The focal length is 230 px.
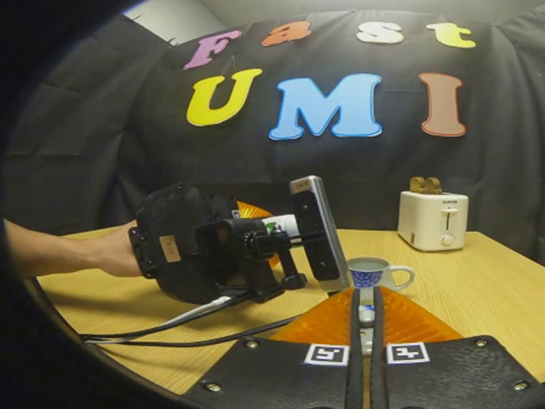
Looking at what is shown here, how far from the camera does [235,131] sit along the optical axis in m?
0.767

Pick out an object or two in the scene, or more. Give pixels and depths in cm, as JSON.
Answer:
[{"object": "teapot", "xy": [373, 273], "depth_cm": 26.4}]

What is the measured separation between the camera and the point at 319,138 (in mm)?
687

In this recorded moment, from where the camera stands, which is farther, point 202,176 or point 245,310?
point 202,176

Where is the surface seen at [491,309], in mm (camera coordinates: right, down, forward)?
(261, 159, 159)

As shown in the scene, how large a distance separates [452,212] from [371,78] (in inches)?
22.02

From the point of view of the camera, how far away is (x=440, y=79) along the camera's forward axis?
522 mm

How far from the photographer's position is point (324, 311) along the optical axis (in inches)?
4.17

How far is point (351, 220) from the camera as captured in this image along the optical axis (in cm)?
69.9

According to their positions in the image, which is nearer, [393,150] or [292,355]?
[292,355]

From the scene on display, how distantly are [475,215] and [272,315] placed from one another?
724 millimetres

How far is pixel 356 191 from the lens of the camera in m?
0.678

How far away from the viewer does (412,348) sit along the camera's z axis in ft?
0.174

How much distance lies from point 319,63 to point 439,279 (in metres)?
0.815

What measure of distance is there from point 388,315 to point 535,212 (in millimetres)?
698

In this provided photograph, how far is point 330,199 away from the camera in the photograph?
709 mm

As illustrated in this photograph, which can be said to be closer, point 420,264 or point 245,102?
point 420,264

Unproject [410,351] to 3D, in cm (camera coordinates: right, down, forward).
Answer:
(4.1, 5.8, 5.2)
